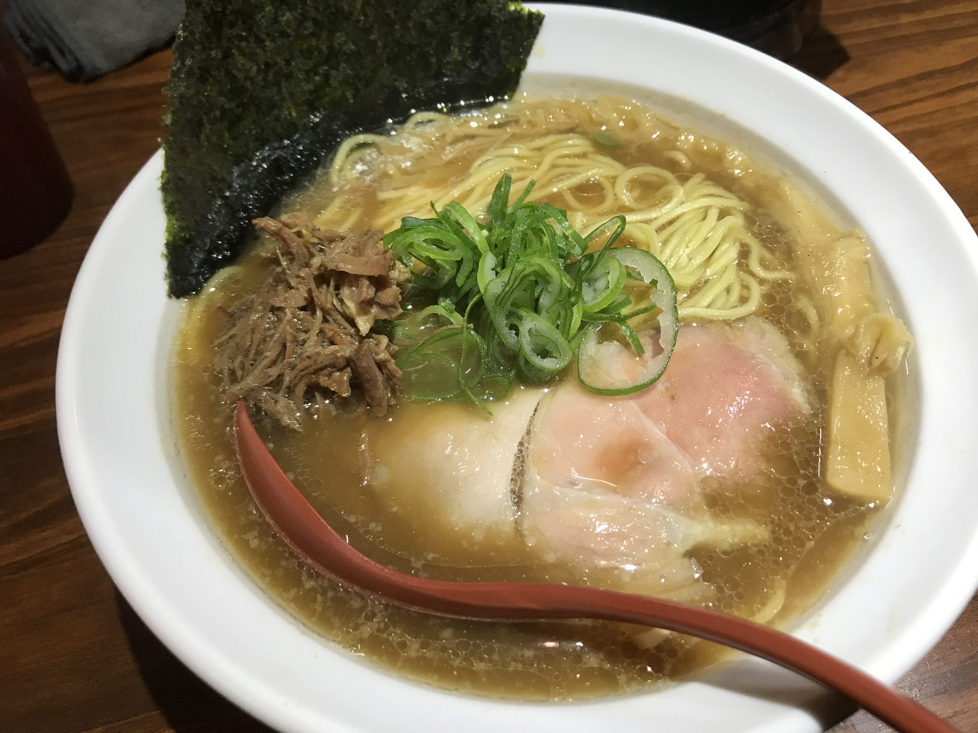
For this image, determine the depth of the sliced green onion at 519,300.

18.8 cm

How far are the ramen broth at 493,552 and the spot at pixel 324,120 from each other?

14.8 cm

For the spot at pixel 324,120 and the spot at pixel 231,51, whose distance to the camera is larger?

The spot at pixel 324,120

distance camera the pulled meat topping at 314,323

18.9 cm

What distance separates the ramen broth from the camera?

17.4 cm

